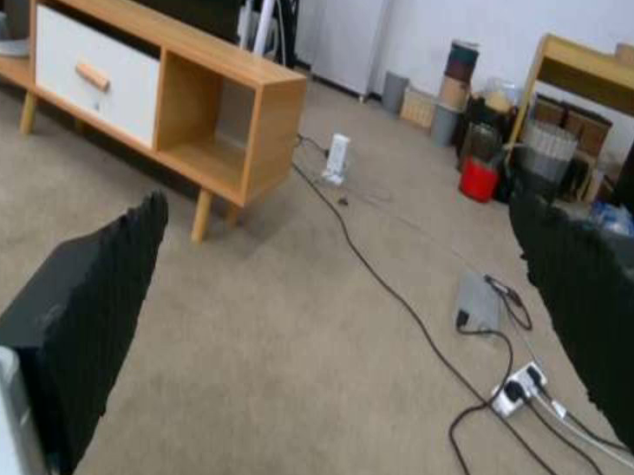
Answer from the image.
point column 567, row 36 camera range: 3.49 m
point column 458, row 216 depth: 2.12 m
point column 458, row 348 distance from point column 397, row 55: 3.15 m
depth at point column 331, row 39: 3.79 m
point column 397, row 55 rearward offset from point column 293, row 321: 2.87 m
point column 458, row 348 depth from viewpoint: 1.20 m
